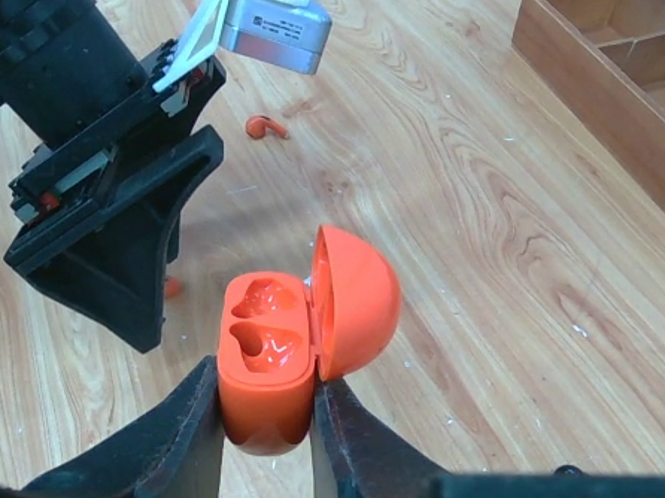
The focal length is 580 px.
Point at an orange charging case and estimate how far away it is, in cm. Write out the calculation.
Location: (290, 334)
Edges: (222, 410), (369, 245)
Apparent size = √((369 - 222)² + (410 - 245)²) = 221 px
Physical size ≈ 4.6 cm
Depth = focal length · physical size / apparent size = 580 · 4.6 / 221 = 12.1 cm
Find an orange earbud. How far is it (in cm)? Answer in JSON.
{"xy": [260, 123], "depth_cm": 44.0}
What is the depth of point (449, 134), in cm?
43.4
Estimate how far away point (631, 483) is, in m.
0.034
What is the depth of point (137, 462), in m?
0.082
